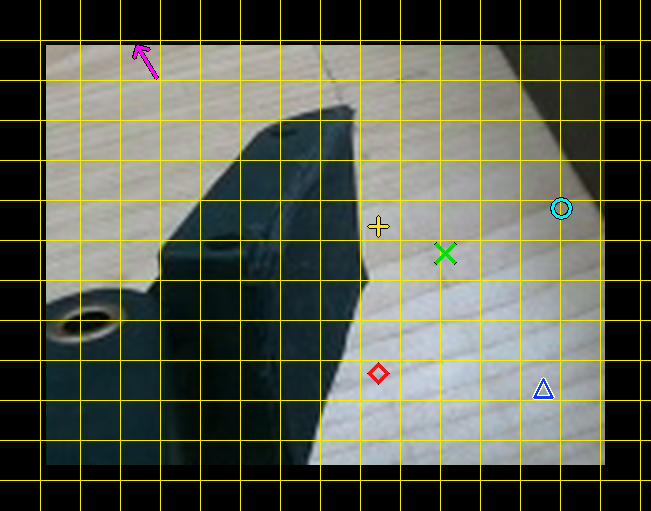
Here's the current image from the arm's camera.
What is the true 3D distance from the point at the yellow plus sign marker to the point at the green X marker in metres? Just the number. 0.019
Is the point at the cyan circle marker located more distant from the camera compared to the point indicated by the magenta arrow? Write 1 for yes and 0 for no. 0
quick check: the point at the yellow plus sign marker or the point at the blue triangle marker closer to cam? point at the blue triangle marker
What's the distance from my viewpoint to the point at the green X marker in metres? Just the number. 0.199
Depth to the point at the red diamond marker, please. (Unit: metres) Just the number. 0.181
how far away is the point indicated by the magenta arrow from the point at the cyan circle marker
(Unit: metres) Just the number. 0.137
